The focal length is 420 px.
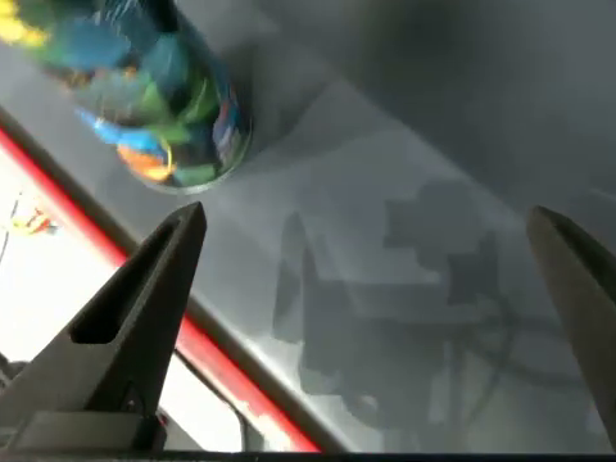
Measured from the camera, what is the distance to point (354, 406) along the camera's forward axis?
20.5 cm

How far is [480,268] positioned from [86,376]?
0.196 m

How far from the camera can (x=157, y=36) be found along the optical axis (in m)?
0.133

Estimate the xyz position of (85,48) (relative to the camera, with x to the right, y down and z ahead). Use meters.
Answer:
(-0.062, -0.051, 0.122)

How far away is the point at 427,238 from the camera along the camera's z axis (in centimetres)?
22.5

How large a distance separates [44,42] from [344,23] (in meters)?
0.191

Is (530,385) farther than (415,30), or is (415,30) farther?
(415,30)

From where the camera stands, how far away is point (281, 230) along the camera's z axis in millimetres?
230

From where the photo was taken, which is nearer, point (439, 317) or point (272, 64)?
point (439, 317)

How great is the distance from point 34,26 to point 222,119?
0.090m

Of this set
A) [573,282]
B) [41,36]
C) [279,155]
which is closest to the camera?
[573,282]

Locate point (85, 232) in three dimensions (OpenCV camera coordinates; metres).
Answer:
(-0.118, 0.001, 0.232)

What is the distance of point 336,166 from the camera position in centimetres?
23.9

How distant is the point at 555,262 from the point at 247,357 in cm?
15.7

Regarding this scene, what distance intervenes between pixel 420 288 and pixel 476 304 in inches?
1.21

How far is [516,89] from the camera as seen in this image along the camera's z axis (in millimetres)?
247

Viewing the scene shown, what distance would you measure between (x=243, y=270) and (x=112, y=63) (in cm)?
12.0

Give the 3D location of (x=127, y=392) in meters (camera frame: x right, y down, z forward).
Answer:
(-0.033, 0.029, 0.079)

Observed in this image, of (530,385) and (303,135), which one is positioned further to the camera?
(303,135)

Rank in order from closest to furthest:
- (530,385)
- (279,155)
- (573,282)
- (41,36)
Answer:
(573,282)
(41,36)
(530,385)
(279,155)

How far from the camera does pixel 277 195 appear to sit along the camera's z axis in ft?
0.772

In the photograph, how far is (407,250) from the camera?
0.734ft

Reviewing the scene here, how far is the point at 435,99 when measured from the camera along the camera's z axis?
0.813 feet
